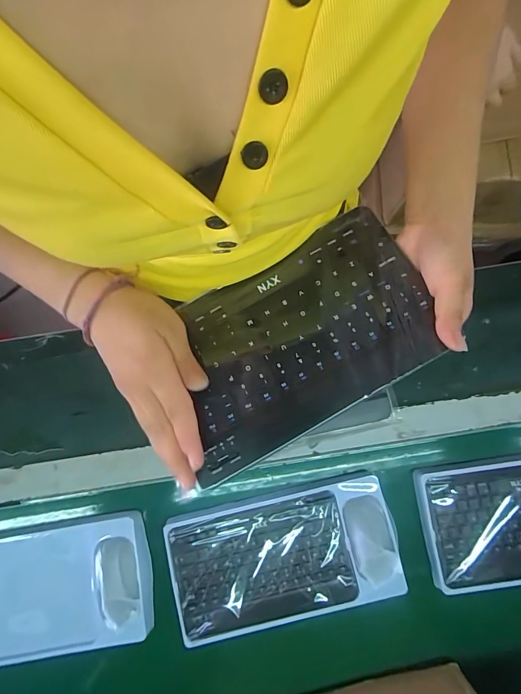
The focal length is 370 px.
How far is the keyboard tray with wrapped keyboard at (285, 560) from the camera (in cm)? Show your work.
Endpoints: (172, 586), (395, 529)
Real size ≈ 32.7 cm
Size in the image = √((395 - 172)² + (586 - 529)²) = 230 px
Depth = focal length × real size / size in the image = 370 × 32.7 / 230 = 52.6 cm
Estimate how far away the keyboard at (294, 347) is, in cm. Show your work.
Endpoints: (193, 405), (419, 274)
Real size ≈ 21.9 cm
Size in the image = √((419 - 193)² + (405 - 274)²) = 261 px
Depth = focal length × real size / size in the image = 370 × 21.9 / 261 = 31.0 cm
